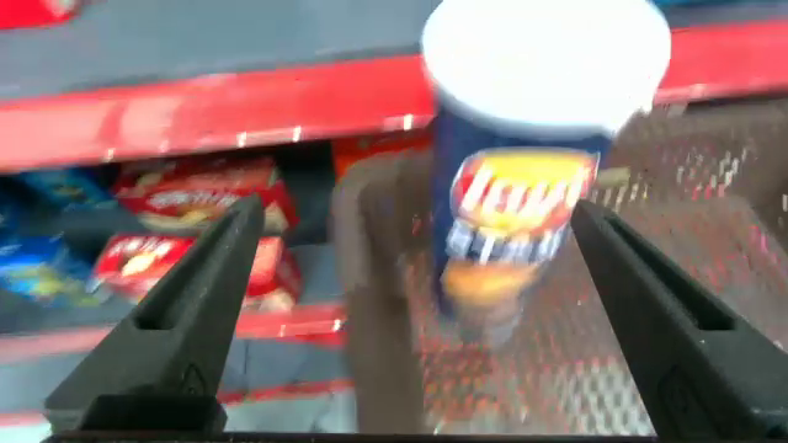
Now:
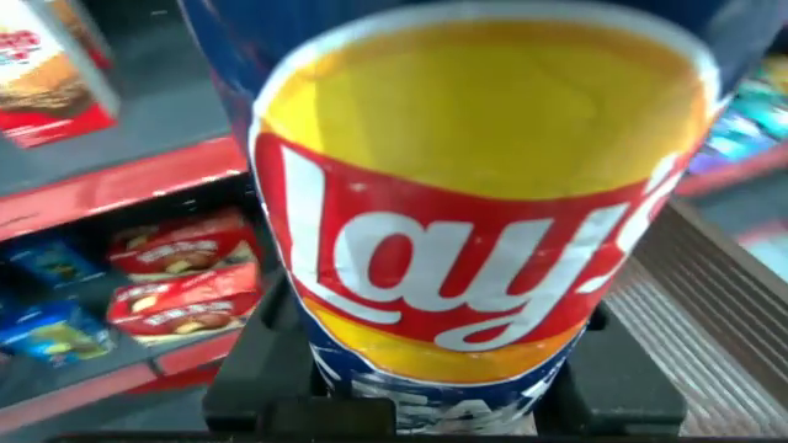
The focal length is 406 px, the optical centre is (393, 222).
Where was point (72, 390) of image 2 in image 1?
[55, 337]
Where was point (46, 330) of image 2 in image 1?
[26, 268]
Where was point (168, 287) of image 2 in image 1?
[170, 247]
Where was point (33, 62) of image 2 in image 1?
out of view
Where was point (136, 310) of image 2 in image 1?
[125, 272]
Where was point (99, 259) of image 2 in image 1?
[107, 189]
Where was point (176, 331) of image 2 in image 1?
hidden
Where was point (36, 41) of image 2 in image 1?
out of view
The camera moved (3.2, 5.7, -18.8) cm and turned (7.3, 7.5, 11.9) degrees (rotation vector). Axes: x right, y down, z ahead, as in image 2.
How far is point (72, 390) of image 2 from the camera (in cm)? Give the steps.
In image 1: (55, 337)
Lens distortion: small
Without the rotation = (55, 337) rotated by (-7.3, -7.5, -11.9) degrees = (-28, 504)
Shift in y = 504 - 390 = 114 px
Pixels from centre = 504 - 222 = 282 px
Depth = (focal length * move down - pixels from centre * move ahead) / shift = (406 * 5.7 - 282 * (-18.8)) / 114 = (2314.2 - (-5301.6)) / 114 = 7615.8 / 114 = 66.8 cm
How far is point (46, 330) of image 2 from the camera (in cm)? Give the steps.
In image 1: (26, 268)
Lens distortion: small
Without the rotation = (26, 268) rotated by (-7.3, -7.5, -11.9) degrees = (-74, 428)
Shift in x = -74 - 46 = -120 px
Pixels from centre = -74 - 393 = -467 px
Depth = (focal length * move right - pixels from centre * move ahead) / shift = (406 * 3.2 - (-467) * (-18.8)) / (-120) = (1299.2 - 8779.6) / (-120) = -7480.4 / (-120) = 62.3 cm
